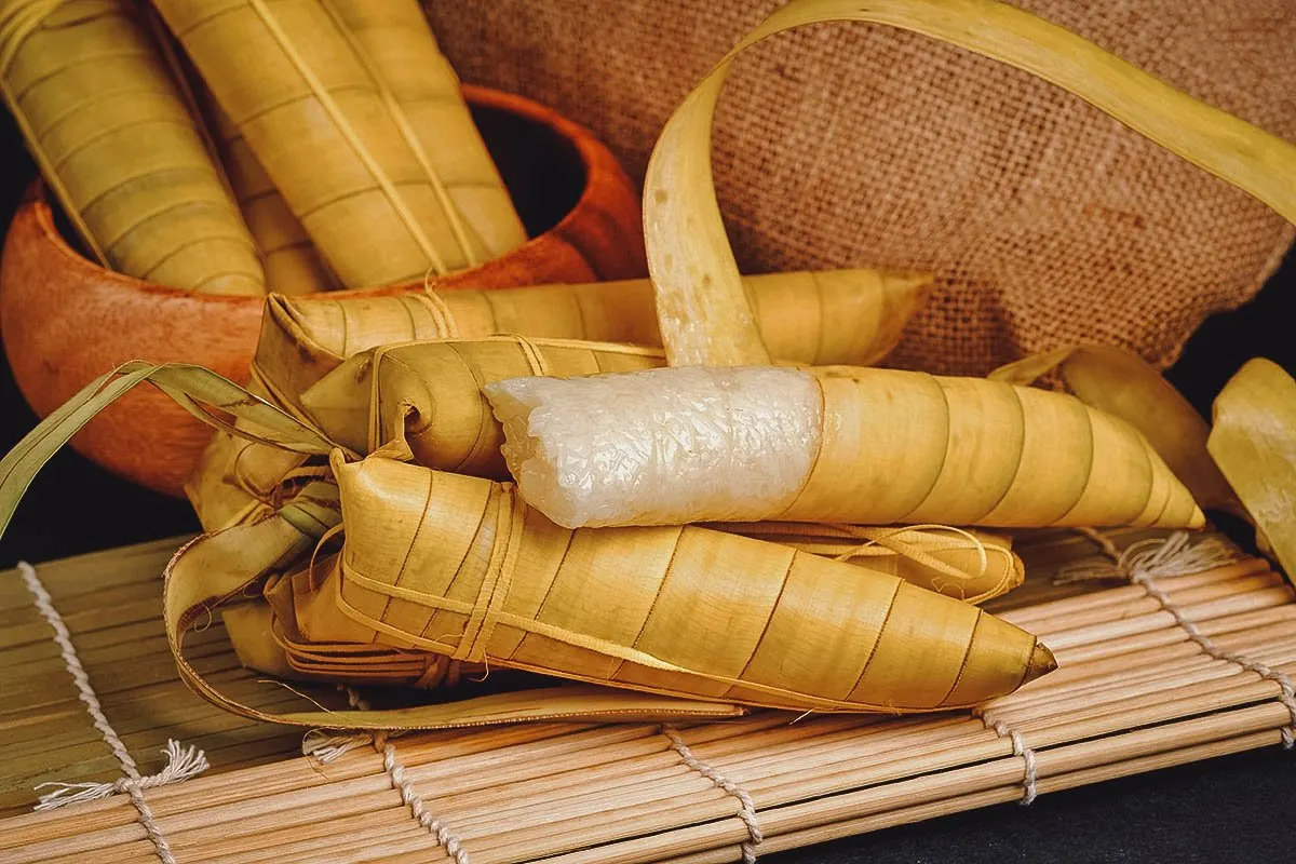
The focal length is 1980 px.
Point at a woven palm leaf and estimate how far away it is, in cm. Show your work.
Position in the image: (644, 603)
Opposite edges: (338, 556), (1043, 670)
Apparent size = sqrt((1043 - 338)^2 + (670 - 556)^2) = 714 px
Actual size: about 14.2 cm
Distance = focal length * actual size / apparent size = 1980 * 14.2 / 714 = 39.4 cm
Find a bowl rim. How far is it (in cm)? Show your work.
Position in the image: (475, 95)
Opposite edges: (66, 260), (616, 162)
Apparent size = sqrt((616 - 66)^2 + (260 - 162)^2) = 559 px
Actual size: about 14.5 cm
Distance = focal length * actual size / apparent size = 1980 * 14.5 / 559 = 51.4 cm
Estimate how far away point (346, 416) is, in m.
0.41
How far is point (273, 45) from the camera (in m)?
0.48
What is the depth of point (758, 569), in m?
0.40
